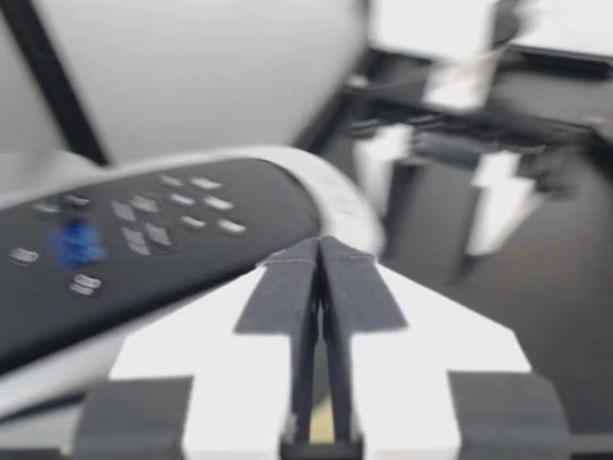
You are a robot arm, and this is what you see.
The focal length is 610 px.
depth from camera for pixel (376, 75)
In millimeters, please. Leave out the unit. 782
i need the depth for pixel (452, 228)
In millimeters, please. Leave out the unit. 618
Could you estimate how far pixel (591, 30) is from the camera in millimeters? Leave out the unit. 849
Depth reading at pixel (364, 226) in millimeters? Leave out the unit. 253
Give me the direct distance from pixel (364, 226) to pixel (376, 75). In millimeters, please. Leave out the unit. 565
